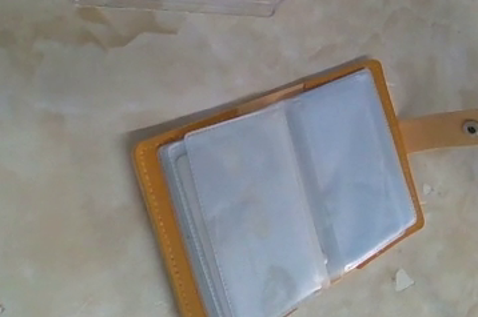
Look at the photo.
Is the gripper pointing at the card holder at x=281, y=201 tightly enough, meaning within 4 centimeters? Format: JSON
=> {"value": false}
